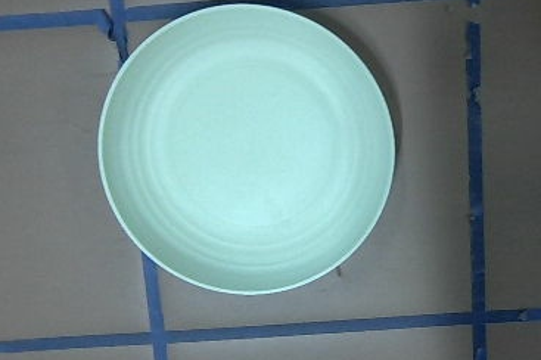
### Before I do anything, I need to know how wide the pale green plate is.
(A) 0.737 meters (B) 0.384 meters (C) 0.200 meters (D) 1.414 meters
C

